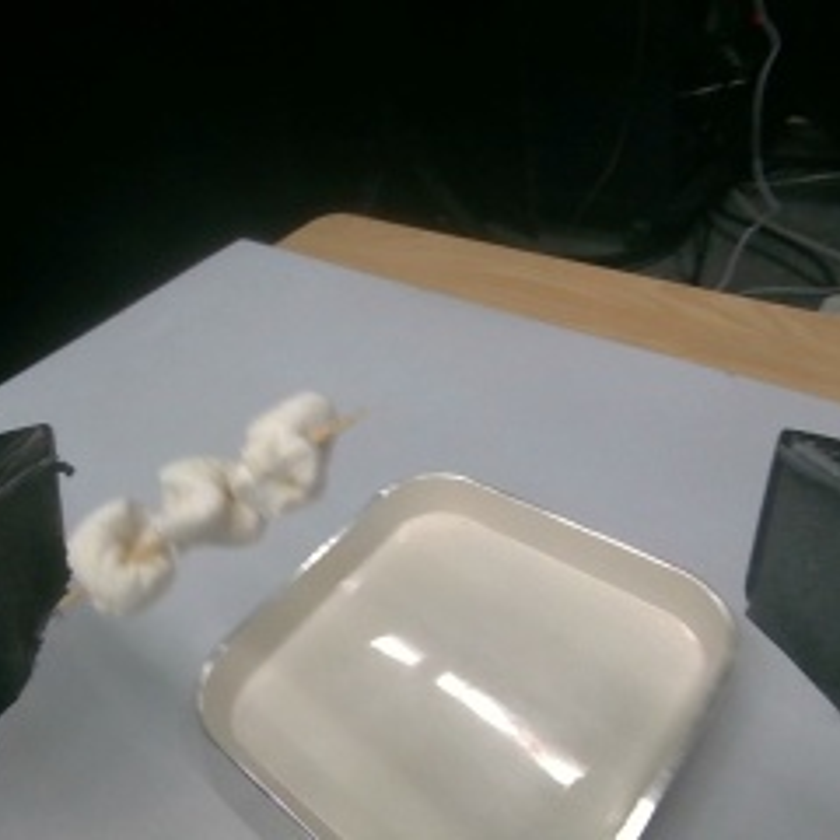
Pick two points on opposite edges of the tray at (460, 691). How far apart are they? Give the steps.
True size ≈ 15.3 cm
Edge pixels: (268, 602), (669, 776)
Apparent size = √((669 - 268)² + (776 - 602)²) = 437 px
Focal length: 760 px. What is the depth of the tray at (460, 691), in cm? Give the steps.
Distance from the camera = focal length · true size / apparent size = 760 · 15.3 / 437 = 26.6 cm
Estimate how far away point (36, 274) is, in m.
0.879
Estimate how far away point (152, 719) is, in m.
0.296
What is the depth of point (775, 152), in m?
1.739
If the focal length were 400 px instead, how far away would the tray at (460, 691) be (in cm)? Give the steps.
Distance from the camera = focal length · true size / apparent size = 400 · 15.3 / 437 = 14.0 cm
